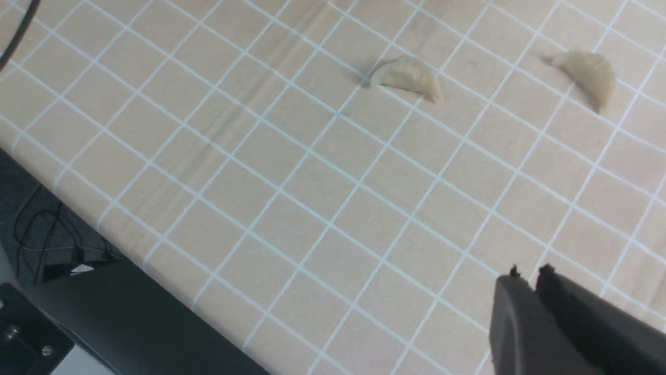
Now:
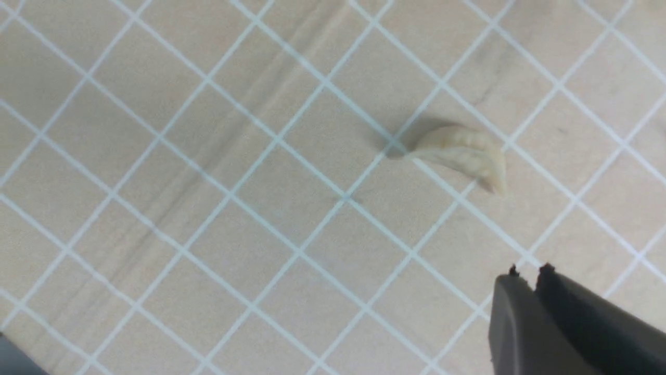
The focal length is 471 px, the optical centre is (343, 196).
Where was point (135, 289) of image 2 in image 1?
[197, 184]
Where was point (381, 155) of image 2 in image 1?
[358, 86]
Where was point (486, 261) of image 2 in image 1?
[438, 145]
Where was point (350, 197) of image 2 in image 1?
[341, 113]
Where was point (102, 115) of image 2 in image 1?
[178, 78]
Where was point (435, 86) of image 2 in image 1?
[387, 45]
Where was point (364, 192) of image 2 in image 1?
[350, 110]
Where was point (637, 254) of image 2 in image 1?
[539, 131]
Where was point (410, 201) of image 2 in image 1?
[381, 112]
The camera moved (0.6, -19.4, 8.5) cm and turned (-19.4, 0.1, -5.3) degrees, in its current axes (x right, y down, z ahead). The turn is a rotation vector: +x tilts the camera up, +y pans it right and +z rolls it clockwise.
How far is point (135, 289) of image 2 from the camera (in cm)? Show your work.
Same point in image 1: (197, 184)
Lens distortion: small
Without the rotation = (197, 184) rotated by (19.4, -0.1, 5.3) degrees = (195, 2)
Parallax in y = 2 − 289 = -287 px
Pixels from centre = 2 − 196 = -194 px
Depth = (focal length × move down − pixels from centre × move ahead) ÷ parallax = (471 × (-19.4) − (-194) × 8.5) ÷ (-287) = (-9137.4 − (-1649)) ÷ (-287) = -7488.4 ÷ (-287) = 26.1 cm
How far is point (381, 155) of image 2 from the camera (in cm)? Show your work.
Same point in image 1: (358, 86)
Lens distortion: small
Without the rotation = (358, 86) rotated by (19.4, -0.1, 5.3) degrees = (379, -102)
Parallax in y = -102 − 155 = -257 px
Pixels from centre = -102 − 196 = -298 px
Depth = (focal length × move down − pixels from centre × move ahead) ÷ parallax = (471 × (-19.4) − (-298) × 8.5) ÷ (-257) = (-9137.4 − (-2533)) ÷ (-257) = -6604.4 ÷ (-257) = 25.7 cm
